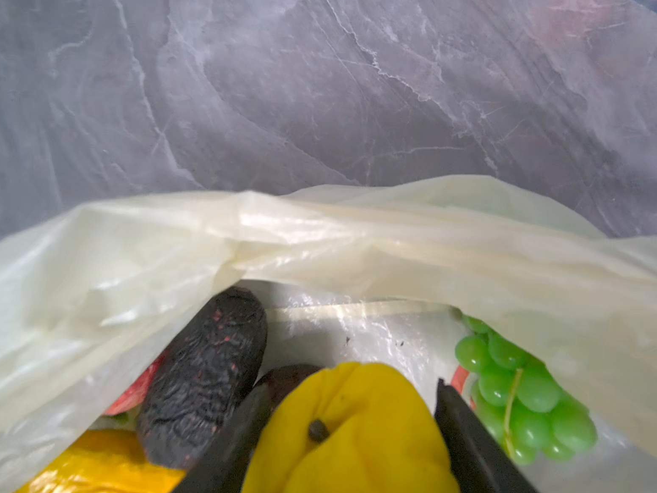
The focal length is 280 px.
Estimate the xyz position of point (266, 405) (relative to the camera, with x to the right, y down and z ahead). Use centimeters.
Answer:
(-1.8, 4.4, 8.8)

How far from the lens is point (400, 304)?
0.191m

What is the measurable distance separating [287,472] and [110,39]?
26.7 cm

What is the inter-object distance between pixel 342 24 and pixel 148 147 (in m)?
0.157

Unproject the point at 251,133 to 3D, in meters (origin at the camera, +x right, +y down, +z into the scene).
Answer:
(-0.052, -0.073, 0.199)

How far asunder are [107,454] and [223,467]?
0.423 feet

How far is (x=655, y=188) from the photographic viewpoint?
19.2 centimetres

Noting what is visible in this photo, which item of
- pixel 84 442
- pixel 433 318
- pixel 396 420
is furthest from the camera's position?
pixel 433 318

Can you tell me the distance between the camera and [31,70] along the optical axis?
20.5 cm

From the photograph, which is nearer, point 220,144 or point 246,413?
point 246,413

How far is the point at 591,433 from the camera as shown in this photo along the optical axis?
131 millimetres

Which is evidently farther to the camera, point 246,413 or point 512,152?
point 512,152

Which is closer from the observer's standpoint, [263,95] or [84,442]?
[84,442]

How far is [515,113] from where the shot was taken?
197 millimetres

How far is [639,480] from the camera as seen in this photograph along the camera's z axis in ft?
0.600

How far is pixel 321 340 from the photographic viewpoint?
19.1 cm

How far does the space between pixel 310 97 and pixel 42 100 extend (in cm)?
17.9

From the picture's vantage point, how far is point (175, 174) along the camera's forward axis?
0.651 ft

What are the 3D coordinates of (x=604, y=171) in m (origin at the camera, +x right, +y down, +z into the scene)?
(0.203, -0.052, 0.193)

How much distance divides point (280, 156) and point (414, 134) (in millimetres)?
96

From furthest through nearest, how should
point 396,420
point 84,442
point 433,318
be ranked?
point 433,318
point 84,442
point 396,420

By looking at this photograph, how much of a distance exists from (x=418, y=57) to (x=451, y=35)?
31 millimetres

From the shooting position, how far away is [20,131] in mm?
203
